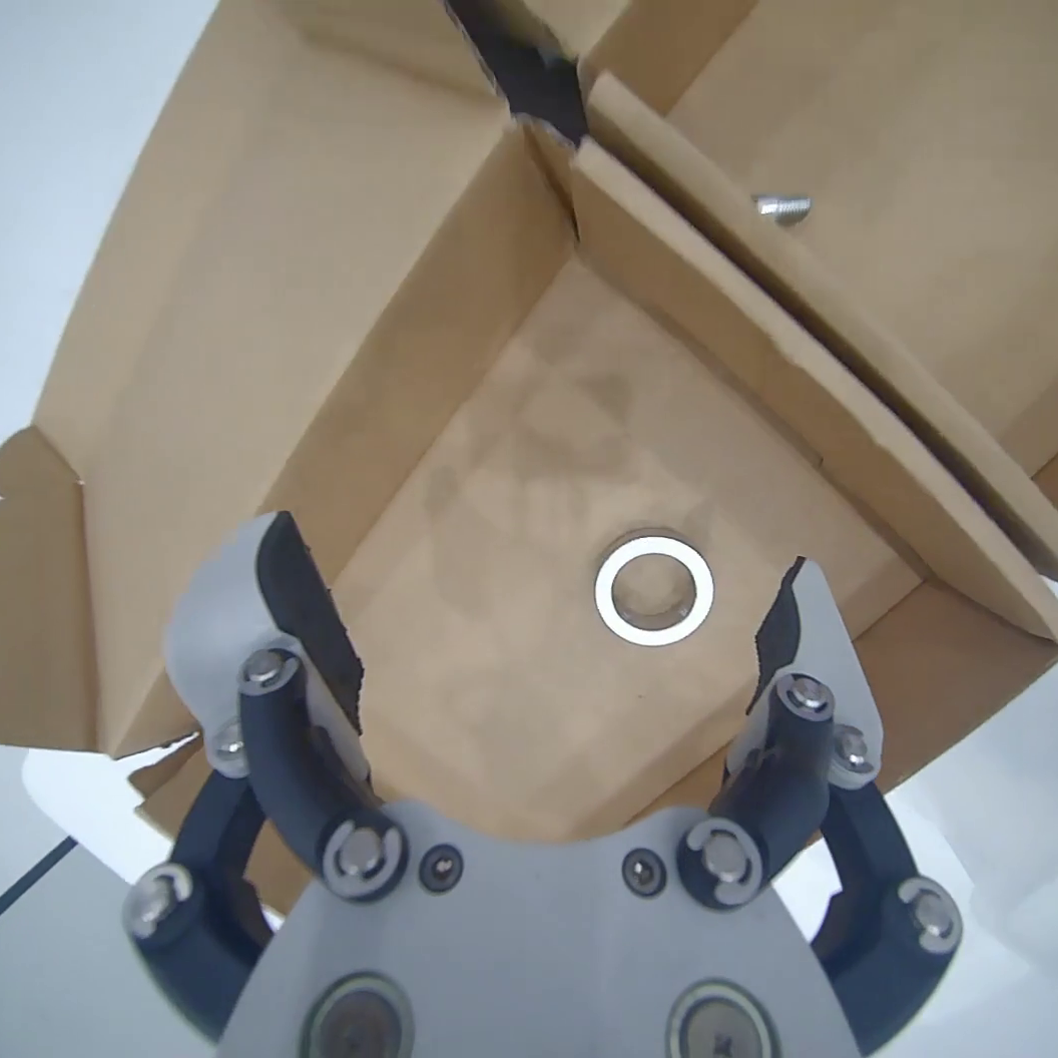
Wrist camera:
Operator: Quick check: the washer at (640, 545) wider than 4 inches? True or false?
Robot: False
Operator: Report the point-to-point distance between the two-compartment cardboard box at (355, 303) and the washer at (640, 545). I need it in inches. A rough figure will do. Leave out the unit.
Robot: 5
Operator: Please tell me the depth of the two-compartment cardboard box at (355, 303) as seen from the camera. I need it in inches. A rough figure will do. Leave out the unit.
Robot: 6
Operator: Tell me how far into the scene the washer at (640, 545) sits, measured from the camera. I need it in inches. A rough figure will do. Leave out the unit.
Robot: 8
